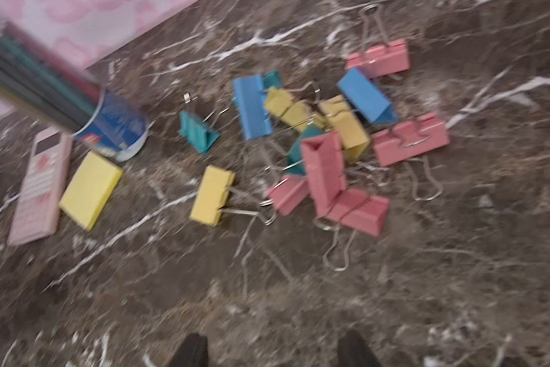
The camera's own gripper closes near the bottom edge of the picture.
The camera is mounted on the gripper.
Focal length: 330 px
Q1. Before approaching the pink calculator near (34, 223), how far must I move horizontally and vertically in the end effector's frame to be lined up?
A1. Left 30.5 cm, then down 16.6 cm.

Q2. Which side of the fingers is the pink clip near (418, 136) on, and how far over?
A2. Right 11.3 cm.

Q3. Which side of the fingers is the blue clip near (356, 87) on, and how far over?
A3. Right 7.3 cm.

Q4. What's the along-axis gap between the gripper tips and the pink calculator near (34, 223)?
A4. Around 28.4 cm.

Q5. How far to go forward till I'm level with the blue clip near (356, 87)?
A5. Around 21.2 cm.

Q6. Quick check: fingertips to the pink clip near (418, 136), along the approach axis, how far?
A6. Around 16.9 cm.

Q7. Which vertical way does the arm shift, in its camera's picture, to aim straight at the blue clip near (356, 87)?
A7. Up.

